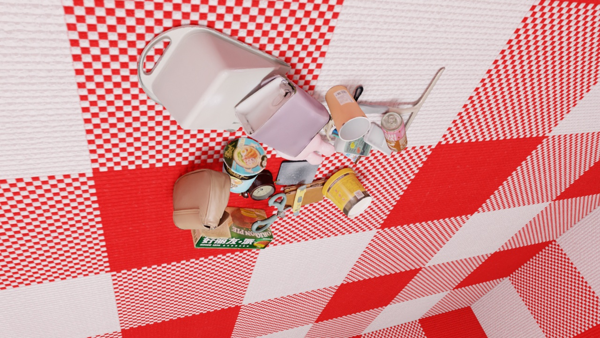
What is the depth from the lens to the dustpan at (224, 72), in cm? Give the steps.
Opposite edges: (138, 70), (289, 70)
Real size across the view ≈ 31.5 cm
Apparent size = 289 − 138 = 151 px
Focal length ≈ 430 px
Distance from the camera = focal length × real size / apparent size = 430 × 31.5 / 151 = 89.7 cm
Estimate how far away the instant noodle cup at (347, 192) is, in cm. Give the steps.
Opposite edges: (331, 176), (364, 210)
Real size across the view ≈ 14.5 cm
Apparent size = √((364 − 331)² + (210 − 176)²) = 47 px
Distance from the camera = focal length × real size / apparent size = 430 × 14.5 / 47 = 132.7 cm
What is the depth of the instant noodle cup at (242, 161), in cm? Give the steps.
Opposite edges: (242, 137), (242, 192)
Real size across the view ≈ 14.0 cm
Apparent size = 192 − 137 = 55 px
Distance from the camera = focal length × real size / apparent size = 430 × 14.0 / 55 = 109.5 cm
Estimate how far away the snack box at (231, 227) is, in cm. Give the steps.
Opposite edges: (191, 232), (272, 233)
Real size across the view ≈ 23.9 cm
Apparent size = √((272 − 191)² + (233 − 232)²) = 81 px
Distance from the camera = focal length × real size / apparent size = 430 × 23.9 / 81 = 126.9 cm
